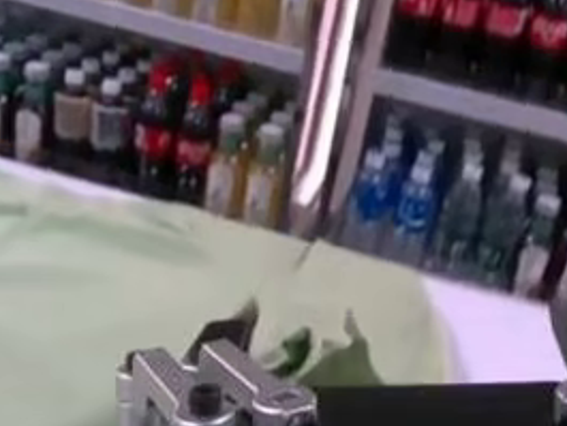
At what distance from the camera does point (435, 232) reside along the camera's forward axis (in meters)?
1.195

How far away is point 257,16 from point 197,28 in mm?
96

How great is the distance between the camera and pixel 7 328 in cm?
36.0

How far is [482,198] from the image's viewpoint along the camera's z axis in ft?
3.841

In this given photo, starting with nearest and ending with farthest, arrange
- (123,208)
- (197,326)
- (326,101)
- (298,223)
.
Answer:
1. (197,326)
2. (123,208)
3. (326,101)
4. (298,223)

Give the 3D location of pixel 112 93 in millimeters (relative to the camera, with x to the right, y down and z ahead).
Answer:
(-282, -204, 1248)

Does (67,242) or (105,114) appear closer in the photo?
(67,242)

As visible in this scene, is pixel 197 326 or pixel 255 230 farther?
pixel 255 230

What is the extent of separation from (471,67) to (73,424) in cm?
92.3

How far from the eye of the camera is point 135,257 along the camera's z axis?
16.64 inches

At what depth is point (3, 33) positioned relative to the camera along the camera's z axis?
1.384m

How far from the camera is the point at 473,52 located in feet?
3.534

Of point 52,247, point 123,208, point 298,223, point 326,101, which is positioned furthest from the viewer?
point 298,223

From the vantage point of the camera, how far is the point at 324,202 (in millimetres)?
1202

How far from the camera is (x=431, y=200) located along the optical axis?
117.5 cm

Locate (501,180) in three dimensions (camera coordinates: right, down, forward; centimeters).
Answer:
(36.4, -5.3, 114.1)

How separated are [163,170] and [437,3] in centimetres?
55.1

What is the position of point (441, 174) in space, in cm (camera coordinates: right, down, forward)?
(27.7, -6.7, 120.8)

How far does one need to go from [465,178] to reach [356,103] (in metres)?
0.215

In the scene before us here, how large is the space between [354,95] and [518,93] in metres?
0.261

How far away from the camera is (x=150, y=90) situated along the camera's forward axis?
1238mm

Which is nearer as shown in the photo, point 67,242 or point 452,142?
point 67,242

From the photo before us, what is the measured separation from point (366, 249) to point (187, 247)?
2.622ft
